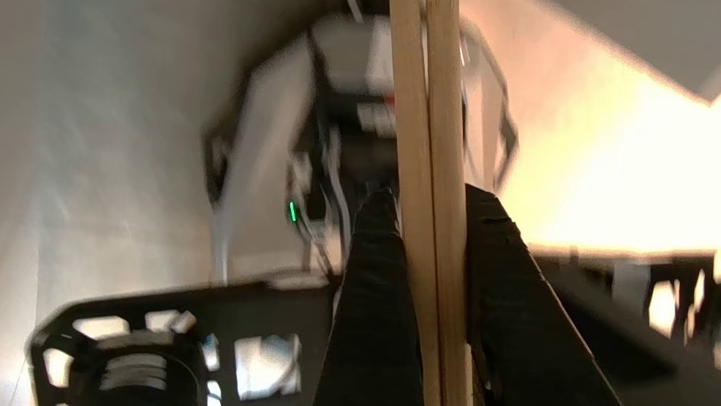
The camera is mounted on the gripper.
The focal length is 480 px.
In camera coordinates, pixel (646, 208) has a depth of 1.502 m.
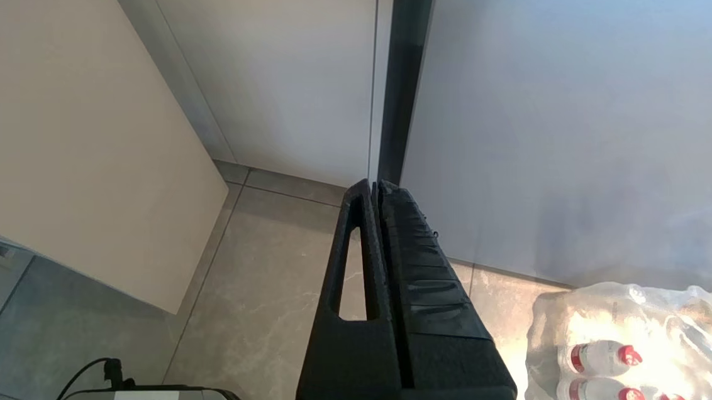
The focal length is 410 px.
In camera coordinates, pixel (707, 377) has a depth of 0.636 m.
